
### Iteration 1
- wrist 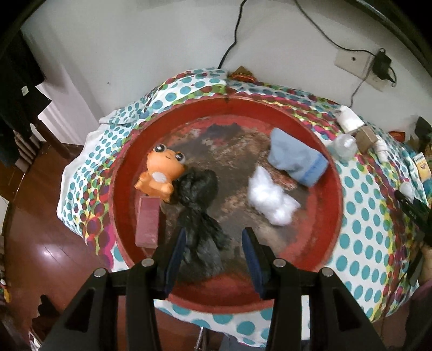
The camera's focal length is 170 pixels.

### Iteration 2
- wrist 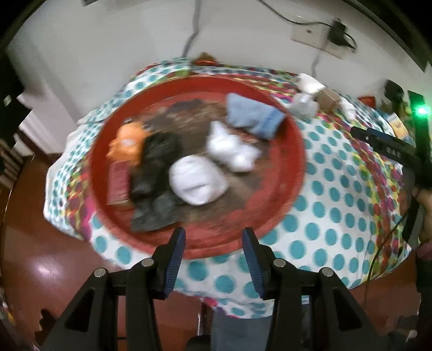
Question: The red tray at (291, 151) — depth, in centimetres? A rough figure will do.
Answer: about 22 cm

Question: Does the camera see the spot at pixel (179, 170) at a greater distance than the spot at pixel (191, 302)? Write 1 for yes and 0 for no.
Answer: 0

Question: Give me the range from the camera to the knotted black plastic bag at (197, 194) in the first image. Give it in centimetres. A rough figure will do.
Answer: about 20 cm

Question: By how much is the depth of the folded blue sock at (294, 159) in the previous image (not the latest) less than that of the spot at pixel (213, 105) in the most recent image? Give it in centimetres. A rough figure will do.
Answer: 8 cm


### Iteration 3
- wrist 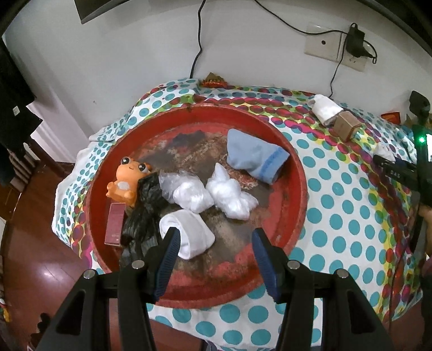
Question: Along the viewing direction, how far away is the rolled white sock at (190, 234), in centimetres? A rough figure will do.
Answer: about 17 cm

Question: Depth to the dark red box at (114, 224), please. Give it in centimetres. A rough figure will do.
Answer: about 20 cm

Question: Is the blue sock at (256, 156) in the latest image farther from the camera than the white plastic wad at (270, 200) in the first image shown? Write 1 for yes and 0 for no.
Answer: 1

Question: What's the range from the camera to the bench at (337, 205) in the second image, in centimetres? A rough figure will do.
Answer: about 20 cm

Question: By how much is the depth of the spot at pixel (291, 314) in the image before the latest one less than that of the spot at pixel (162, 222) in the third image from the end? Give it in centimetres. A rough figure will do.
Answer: 15 cm

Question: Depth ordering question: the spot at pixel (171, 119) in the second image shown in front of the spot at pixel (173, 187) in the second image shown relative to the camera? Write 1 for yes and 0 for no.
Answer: 0

